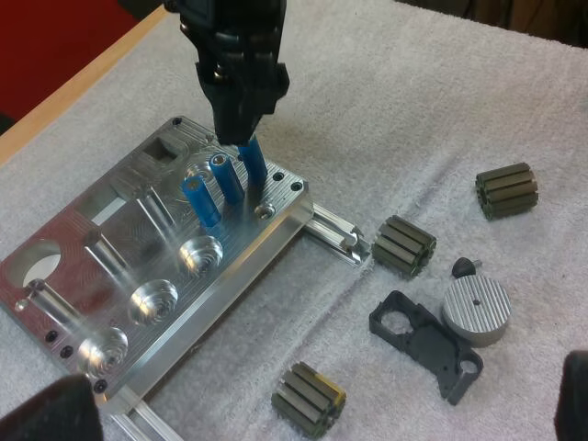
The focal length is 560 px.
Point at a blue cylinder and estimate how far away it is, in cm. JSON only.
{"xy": [195, 188], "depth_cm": 43.2}
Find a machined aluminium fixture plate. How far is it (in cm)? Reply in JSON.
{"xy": [143, 279], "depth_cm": 44.7}
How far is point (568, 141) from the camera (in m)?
0.52
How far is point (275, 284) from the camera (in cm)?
48.3
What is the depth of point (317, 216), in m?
0.50
